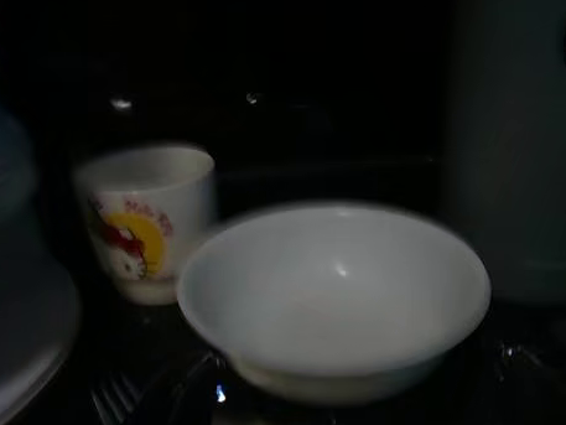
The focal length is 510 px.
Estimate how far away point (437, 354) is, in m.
0.227
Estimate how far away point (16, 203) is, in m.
0.245
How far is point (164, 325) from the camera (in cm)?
31.5
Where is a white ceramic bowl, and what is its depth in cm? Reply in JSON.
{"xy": [332, 304], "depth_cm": 30.7}
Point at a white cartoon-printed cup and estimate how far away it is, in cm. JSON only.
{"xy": [148, 196], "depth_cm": 28.5}
